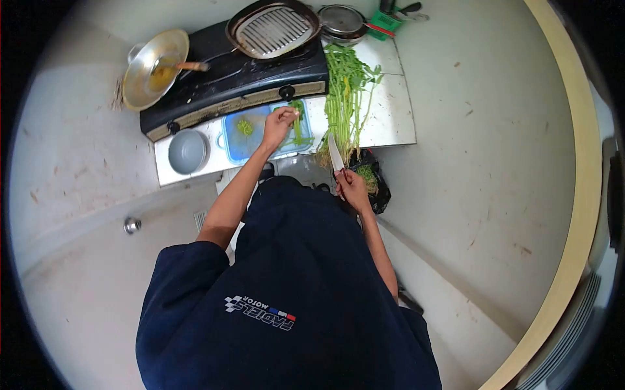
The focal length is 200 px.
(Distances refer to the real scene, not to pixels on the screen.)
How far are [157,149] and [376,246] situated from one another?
90.1cm

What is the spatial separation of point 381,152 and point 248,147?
796 millimetres

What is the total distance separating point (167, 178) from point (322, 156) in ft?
2.109

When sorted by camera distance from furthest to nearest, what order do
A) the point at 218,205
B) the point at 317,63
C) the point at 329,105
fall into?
1. the point at 329,105
2. the point at 317,63
3. the point at 218,205

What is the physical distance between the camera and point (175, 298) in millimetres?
168

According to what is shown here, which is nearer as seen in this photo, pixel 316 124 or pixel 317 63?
pixel 317 63

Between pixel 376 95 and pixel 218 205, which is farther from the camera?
pixel 376 95

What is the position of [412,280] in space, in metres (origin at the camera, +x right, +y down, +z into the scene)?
(0.451, 0.366, 0.817)

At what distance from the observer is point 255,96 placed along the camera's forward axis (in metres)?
0.567

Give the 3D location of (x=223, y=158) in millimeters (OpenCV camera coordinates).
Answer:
(-333, -156, 647)

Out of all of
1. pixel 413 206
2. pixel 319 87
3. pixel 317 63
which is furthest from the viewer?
pixel 413 206

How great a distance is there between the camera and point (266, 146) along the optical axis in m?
0.485

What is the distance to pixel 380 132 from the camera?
2.306 feet

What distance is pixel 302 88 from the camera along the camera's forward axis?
57.1 cm

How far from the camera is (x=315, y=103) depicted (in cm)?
66.3

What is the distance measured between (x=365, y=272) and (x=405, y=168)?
682mm

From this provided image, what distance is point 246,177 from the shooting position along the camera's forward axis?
43.4cm

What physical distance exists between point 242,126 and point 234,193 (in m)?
0.324

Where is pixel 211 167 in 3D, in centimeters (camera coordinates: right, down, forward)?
(-39.4, -13.0, 66.7)

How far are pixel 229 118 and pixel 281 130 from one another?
0.270 metres

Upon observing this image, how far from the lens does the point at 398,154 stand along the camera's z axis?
91.0 cm

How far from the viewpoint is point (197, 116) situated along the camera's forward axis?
1.804ft

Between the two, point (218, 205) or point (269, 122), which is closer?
point (218, 205)
